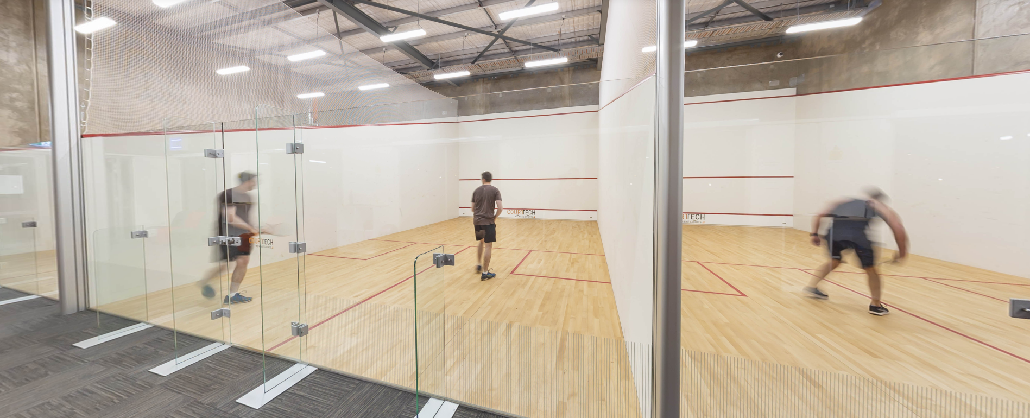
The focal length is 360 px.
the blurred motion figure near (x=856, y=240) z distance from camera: 4.32 meters
